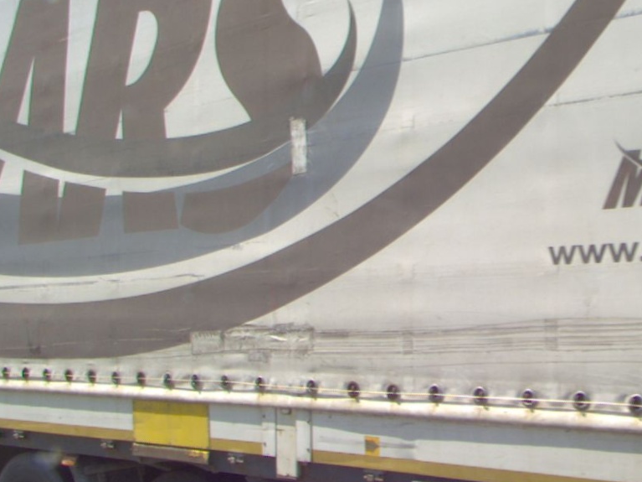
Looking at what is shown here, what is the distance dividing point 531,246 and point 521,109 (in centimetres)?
46

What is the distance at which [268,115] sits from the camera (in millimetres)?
3733

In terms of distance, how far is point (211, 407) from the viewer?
12.6 feet

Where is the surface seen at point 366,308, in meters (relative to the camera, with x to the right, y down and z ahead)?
(0.18, 0.26, 3.29)

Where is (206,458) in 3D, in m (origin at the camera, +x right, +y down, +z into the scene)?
(-0.52, 0.96, 3.83)

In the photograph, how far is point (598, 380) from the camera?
261 centimetres

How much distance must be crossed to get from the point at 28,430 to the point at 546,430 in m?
3.22

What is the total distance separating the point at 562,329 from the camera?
2.71 m

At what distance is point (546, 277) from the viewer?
9.13 ft

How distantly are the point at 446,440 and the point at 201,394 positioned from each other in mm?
1334

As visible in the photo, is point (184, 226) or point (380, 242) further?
point (184, 226)

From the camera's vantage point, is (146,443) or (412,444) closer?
(412,444)

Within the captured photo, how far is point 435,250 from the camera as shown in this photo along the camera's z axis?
122 inches

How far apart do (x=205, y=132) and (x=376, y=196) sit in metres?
1.03

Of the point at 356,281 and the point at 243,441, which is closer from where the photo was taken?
the point at 356,281

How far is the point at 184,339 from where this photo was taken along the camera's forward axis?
3.96 metres

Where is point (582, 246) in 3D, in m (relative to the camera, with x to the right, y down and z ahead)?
(0.88, 0.01, 2.70)

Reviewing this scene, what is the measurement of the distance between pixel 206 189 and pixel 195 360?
76 cm

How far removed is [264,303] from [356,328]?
53 cm

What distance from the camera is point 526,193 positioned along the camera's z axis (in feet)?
9.34

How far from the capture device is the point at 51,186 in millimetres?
4797

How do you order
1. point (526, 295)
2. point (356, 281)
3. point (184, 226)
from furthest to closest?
point (184, 226) > point (356, 281) > point (526, 295)

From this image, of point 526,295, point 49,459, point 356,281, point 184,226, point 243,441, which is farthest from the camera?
point 49,459
